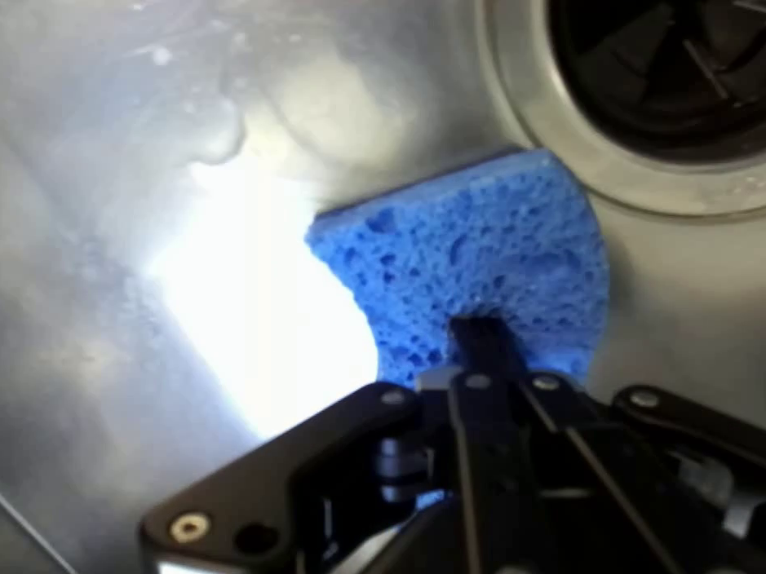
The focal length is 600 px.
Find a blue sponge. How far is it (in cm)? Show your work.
Location: (476, 261)
Opposite edges: (368, 325), (604, 247)
Apparent span = √((604 − 368)² + (325 − 247)²) = 249 px
Physical span ≈ 6.5 cm
Depth = focal length × physical span / apparent span = 600 × 6.5 / 249 = 15.7 cm
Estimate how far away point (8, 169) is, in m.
0.17
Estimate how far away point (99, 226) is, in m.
0.18
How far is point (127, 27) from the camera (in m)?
0.15
